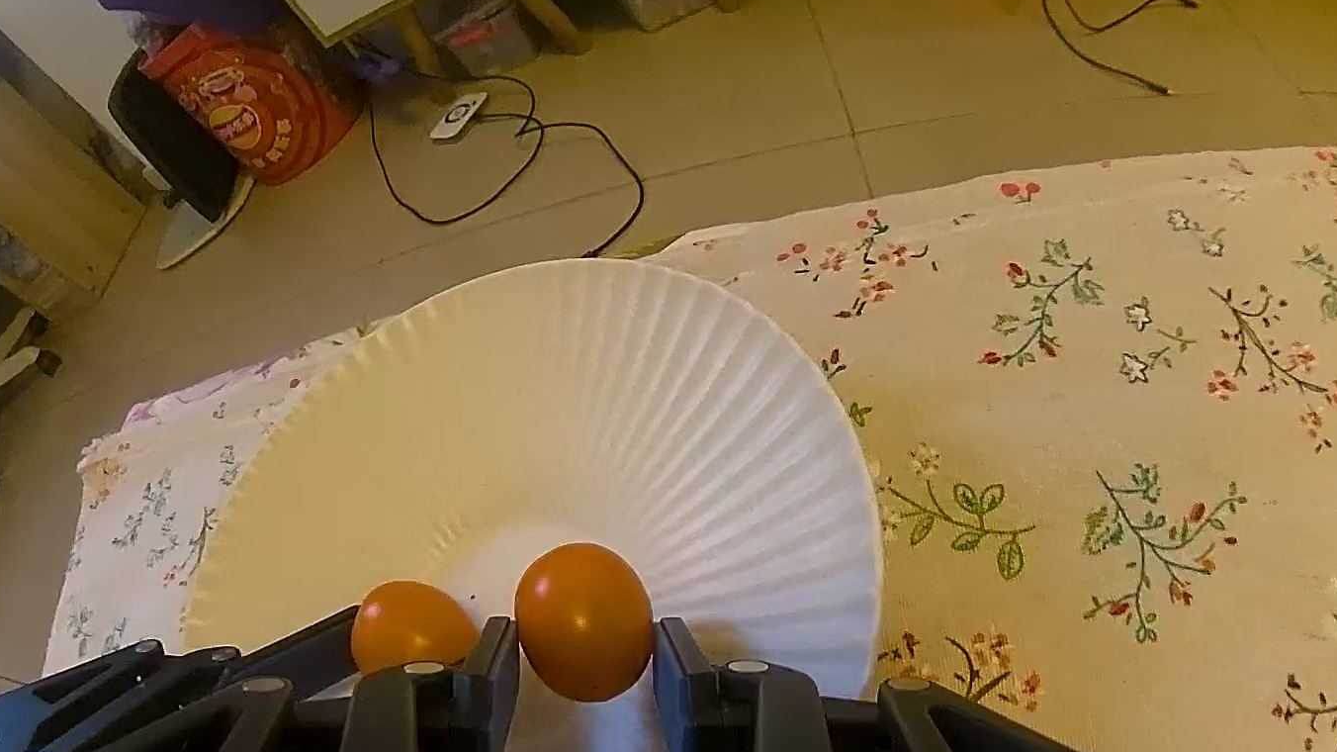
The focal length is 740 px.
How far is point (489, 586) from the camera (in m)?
0.217
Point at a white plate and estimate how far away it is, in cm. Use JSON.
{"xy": [620, 404], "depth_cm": 20.5}
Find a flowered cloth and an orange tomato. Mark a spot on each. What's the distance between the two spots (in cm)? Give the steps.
Flowered cloth: at (1110, 386), depth ~ 16.3 cm
Orange tomato: at (581, 609), depth ~ 14.5 cm
Offset in the image plane ~ 15.3 cm
Depth offset = 16.3 - 14.5 = 1.8 cm
Straight-line distance = sqrt(offset in the image plane**2 + depth offset**2) = sqrt(15.3**2 + 1.8**2) = 15.4 cm
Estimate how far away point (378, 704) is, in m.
0.089
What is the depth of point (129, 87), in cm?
90.9
